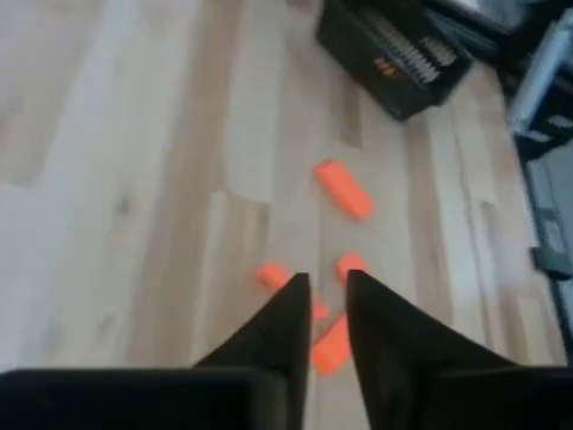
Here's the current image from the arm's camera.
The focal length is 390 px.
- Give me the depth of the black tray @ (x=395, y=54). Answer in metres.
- About 0.360 m
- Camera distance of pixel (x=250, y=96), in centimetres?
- About 33.4 cm
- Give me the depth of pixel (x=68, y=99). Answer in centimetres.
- About 26.7 cm
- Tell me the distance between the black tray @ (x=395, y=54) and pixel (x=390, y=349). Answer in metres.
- About 0.350 m
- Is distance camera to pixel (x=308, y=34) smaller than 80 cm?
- Yes
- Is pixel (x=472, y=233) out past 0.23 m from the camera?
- Yes
